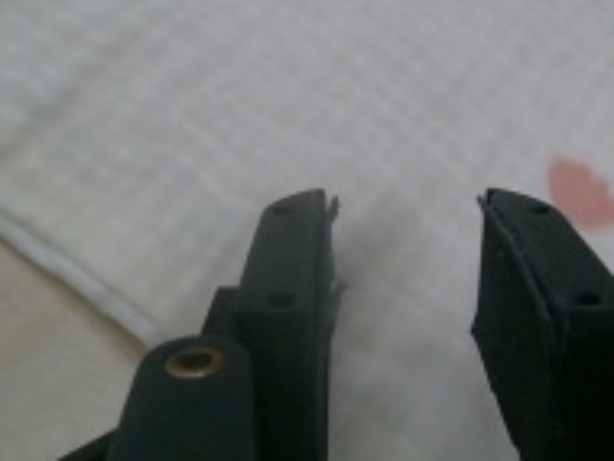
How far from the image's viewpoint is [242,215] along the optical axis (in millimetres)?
133

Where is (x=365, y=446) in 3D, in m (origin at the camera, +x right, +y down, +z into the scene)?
(0.010, 0.035, 0.116)

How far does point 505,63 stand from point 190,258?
0.09 metres

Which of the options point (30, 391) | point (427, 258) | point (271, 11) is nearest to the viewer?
point (30, 391)

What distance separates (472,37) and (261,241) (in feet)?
0.33

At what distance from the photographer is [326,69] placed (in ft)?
0.50

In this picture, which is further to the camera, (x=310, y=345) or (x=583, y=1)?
(x=583, y=1)

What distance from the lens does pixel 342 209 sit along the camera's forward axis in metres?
0.14

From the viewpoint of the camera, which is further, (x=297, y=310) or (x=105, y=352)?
(x=105, y=352)

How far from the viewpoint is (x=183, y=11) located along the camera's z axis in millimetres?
154

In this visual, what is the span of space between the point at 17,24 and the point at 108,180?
0.138 feet

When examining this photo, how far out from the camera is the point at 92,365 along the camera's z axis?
116 mm

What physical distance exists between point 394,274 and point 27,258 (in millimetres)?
65

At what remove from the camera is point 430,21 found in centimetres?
16.4

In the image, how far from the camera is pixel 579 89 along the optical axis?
6.35 inches

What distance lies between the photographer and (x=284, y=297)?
7.7 centimetres

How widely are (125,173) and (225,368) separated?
0.239ft

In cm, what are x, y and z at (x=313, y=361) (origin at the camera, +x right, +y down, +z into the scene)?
(0.1, 1.4, 7.5)

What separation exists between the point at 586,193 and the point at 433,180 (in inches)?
1.33

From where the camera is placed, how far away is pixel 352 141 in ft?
0.47

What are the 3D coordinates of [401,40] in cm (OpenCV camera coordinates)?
(2.2, -4.4, 16.0)

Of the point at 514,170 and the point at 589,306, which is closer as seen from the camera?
the point at 589,306

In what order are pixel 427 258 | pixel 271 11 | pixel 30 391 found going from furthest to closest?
pixel 271 11 → pixel 427 258 → pixel 30 391
